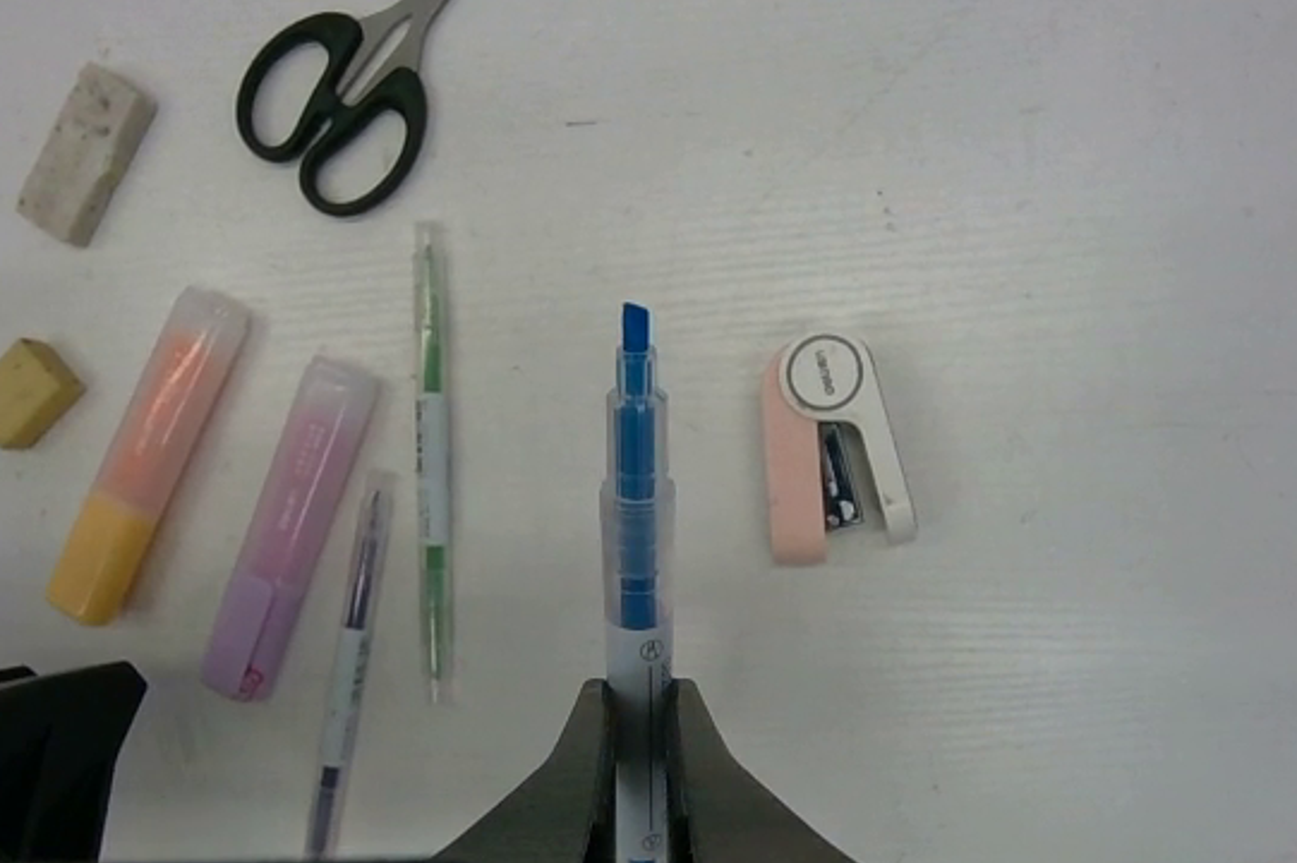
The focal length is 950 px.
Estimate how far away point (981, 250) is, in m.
0.277
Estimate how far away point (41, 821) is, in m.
0.248
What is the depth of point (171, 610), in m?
0.324
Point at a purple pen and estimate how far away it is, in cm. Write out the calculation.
Position in the image: (334, 403)
Edge pixels: (228, 696), (347, 367)
Apparent size = √((347 - 228)² + (696 - 367)²) = 350 px
Physical size ≈ 11.4 cm
Depth = focal length · physical size / apparent size = 950 · 11.4 / 350 = 30.9 cm
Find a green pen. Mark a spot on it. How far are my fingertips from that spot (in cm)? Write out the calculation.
Where the fingertips would meet: at (645, 686), depth ≈ 14.9 cm
Green pen: at (435, 509), depth ≈ 30.4 cm
Forward = object depth - fingertip depth = 30.4 - 14.9 = 15.5 cm
Right of the fingertips ≈ -6.9 cm
Down from the fingertips ≈ -3.8 cm
Straight-line distance = √(forward² + right² + down²) = √(15.5² + (-6.9)² + (-3.8)²) = 17.4 cm
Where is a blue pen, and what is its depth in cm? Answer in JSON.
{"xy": [638, 487], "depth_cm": 12.3}
